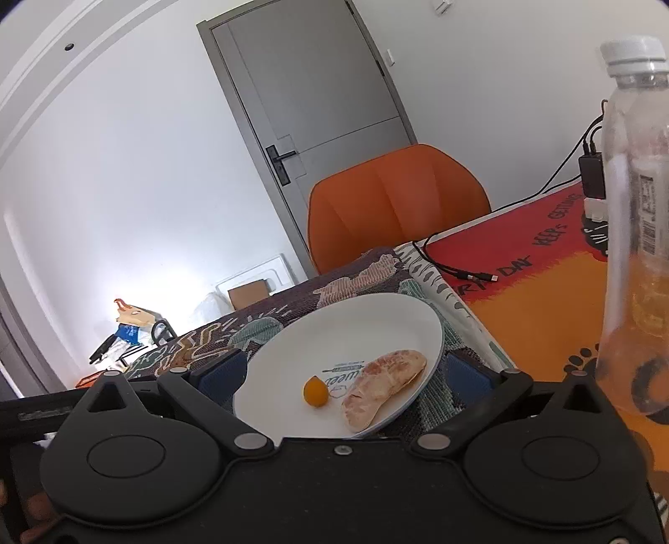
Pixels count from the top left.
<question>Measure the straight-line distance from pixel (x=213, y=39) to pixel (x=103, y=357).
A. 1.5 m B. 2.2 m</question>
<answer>B</answer>
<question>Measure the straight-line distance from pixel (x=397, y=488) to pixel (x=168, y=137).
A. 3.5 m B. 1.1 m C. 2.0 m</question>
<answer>C</answer>
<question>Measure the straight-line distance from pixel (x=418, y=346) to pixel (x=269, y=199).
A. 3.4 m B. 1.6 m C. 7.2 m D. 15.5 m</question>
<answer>B</answer>
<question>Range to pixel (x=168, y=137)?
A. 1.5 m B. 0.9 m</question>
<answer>A</answer>
